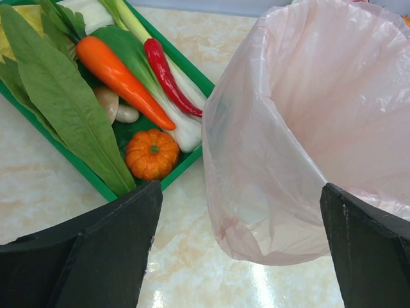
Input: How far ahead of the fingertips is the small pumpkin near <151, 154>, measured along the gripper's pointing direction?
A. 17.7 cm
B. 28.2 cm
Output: A. 17.7 cm
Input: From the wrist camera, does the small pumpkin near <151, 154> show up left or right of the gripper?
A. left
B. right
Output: A. left
